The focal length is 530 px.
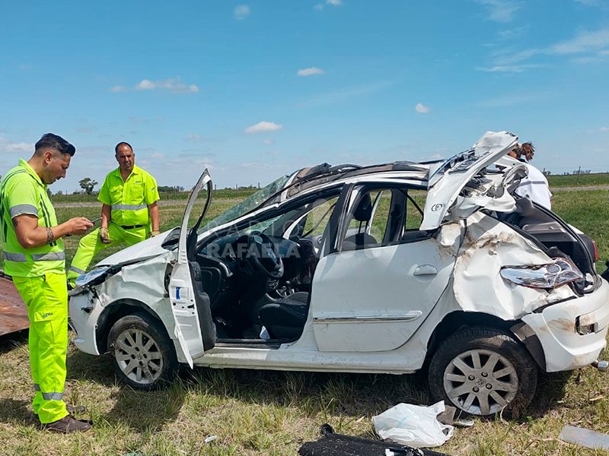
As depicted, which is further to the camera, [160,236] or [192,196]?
[160,236]

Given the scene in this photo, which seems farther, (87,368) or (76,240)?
(76,240)

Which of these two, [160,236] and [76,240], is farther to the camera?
[76,240]

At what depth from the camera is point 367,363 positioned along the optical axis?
3516mm

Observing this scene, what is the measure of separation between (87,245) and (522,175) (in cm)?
443

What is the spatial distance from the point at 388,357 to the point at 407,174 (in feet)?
4.07

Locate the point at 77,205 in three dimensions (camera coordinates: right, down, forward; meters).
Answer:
(-13.76, -1.36, 32.12)

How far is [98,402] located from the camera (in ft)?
13.1

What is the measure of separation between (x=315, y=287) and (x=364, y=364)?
0.60 metres

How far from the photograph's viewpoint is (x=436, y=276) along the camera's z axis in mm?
3268

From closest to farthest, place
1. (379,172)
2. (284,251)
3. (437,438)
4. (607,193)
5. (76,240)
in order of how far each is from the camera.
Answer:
(437,438)
(379,172)
(284,251)
(76,240)
(607,193)

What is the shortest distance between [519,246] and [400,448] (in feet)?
4.53

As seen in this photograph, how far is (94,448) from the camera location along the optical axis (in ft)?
10.9

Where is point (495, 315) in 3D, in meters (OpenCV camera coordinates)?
(1.12, 0.52, 3.16)

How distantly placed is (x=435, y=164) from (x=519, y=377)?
61.4 inches

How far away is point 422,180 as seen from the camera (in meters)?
3.57

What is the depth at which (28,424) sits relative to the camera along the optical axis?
3.70m

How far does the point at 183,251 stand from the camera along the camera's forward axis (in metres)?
3.58

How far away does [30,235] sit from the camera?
131 inches

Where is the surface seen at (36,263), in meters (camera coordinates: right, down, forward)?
(-1.75, 0.23, 3.46)

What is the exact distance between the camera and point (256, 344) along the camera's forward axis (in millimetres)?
3803

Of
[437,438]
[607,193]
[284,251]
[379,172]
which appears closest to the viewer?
[437,438]

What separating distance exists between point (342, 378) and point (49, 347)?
206 cm
